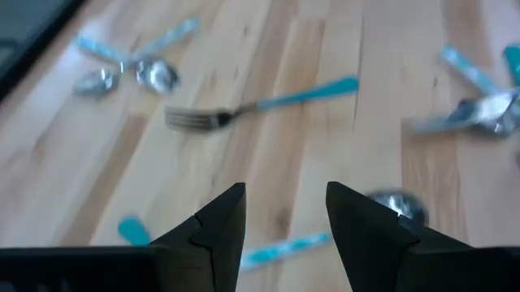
In the camera on the hand, the teal handle at (x=286, y=248) is how much up or down from the gripper center line? Around 91 mm down, I think.
What distance is the fork at (x=243, y=111) from the camera at? Looks like 284 mm.
Distance from the jaw tips to the teal handle at (x=286, y=248) along the approach axis? The teal handle at (x=286, y=248): 73 mm.
How far do I need to slide sideways to line up with the fork at (x=243, y=111)? From here, 32 mm left.
